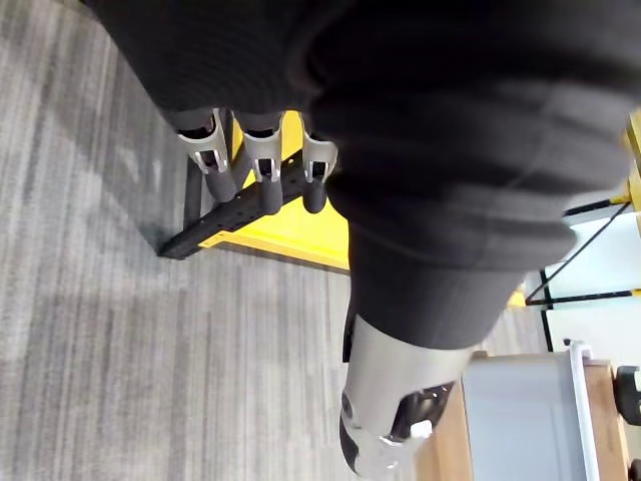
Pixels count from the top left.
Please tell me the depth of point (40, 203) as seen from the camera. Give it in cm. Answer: 47.8 centimeters
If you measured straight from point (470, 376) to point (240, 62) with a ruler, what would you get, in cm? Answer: 118.1 centimeters
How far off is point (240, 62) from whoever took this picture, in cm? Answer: 6.1 centimeters
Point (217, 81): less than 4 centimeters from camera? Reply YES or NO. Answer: NO
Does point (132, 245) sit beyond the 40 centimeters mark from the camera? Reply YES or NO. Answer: YES
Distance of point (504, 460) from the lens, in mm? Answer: 911 millimeters
